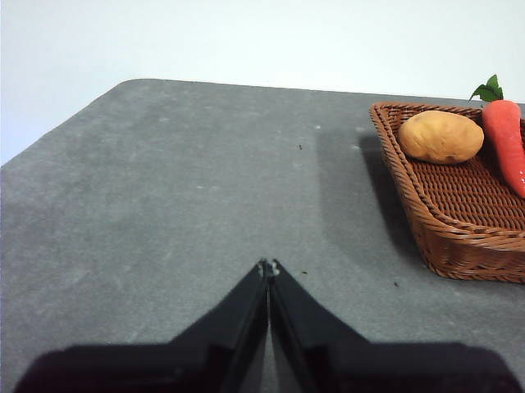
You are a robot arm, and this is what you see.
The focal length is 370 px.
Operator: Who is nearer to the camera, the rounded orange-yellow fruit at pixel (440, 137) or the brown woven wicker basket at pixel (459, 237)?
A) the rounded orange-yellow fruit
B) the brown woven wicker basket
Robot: B) the brown woven wicker basket
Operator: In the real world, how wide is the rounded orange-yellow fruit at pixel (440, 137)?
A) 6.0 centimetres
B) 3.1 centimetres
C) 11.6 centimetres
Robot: A) 6.0 centimetres
